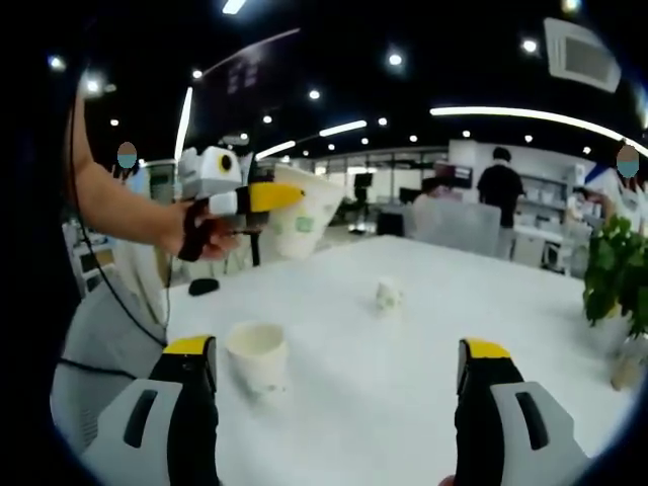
Question: From the camera, how far is the table located at (405, 385)? Use a full sentence.
Answer: The photo places the table located at (405, 385) at a depth of 0.25 m.

Question: What's the additional depth of the surface at (339, 98) compared with the surface at (492, 242)? Use a full sentence.
Answer: The distance from the camera to the surface at (339, 98) minus the distance to the surface at (492, 242) comes out to 2.45 m.

Question: Given the surface at (166, 186) and the surface at (500, 288), return the one farther from the camera. Use a full sentence.
Answer: When the surface at (166, 186) and the surface at (500, 288) are compared by camera distance, the farther is the surface at (166, 186).

Question: am i right that the surface at (500, 291) is further from camera than the surface at (446, 145)
Reply YES or NO.
Answer: NO.

Question: What is the depth value of the surface at (156, 188)? Use a full sentence.
Answer: From the viewpoint of this photo, the surface at (156, 188) is 4.54 m away.

Question: Work out how far the table located at (405, 385) is from the surface at (500, 288). Use a full sentence.
Answer: The direct distance between the table located at (405, 385) and the surface at (500, 288) works out to 0.53 m.

